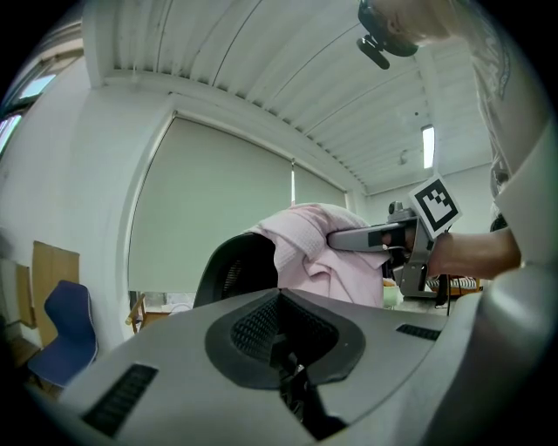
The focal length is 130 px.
Operator: Find the depth of point column 275, row 170. Use cm.
Robot: 183
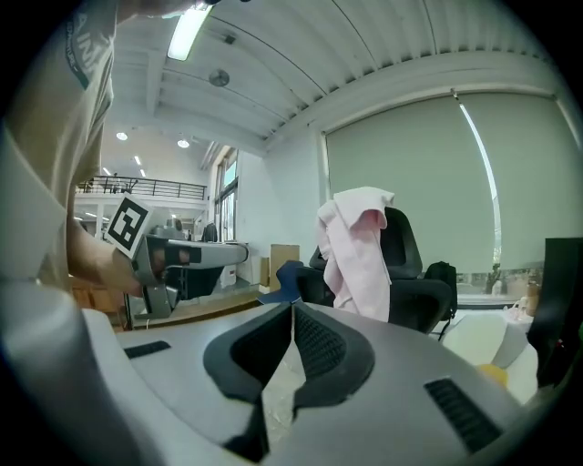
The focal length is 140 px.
Operator: Find the depth of point column 263, row 116. Use cm.
Robot: 176
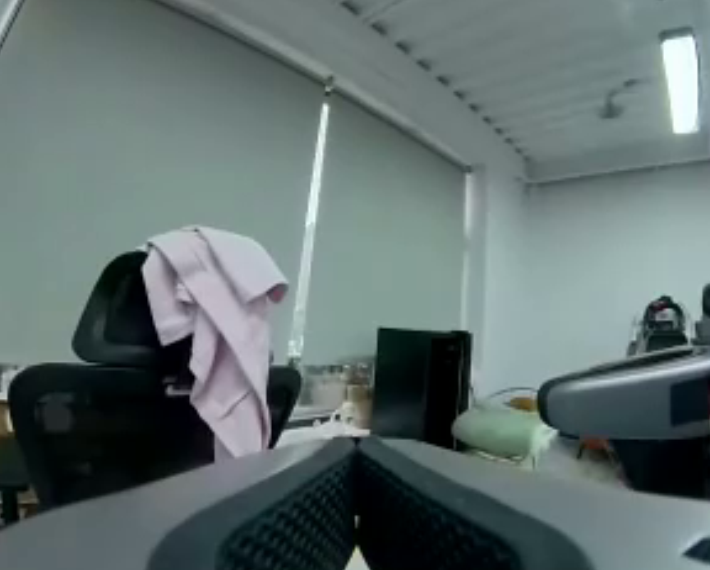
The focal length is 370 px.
Operator: Find the depth of point column 75, row 102. Use cm.
Robot: 130
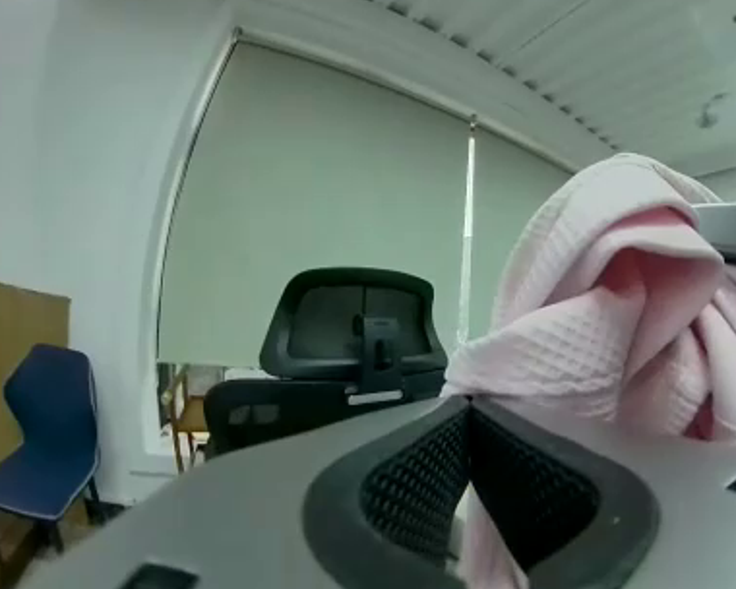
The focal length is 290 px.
Operator: Find the depth of point column 494, row 86. Use cm.
Robot: 174
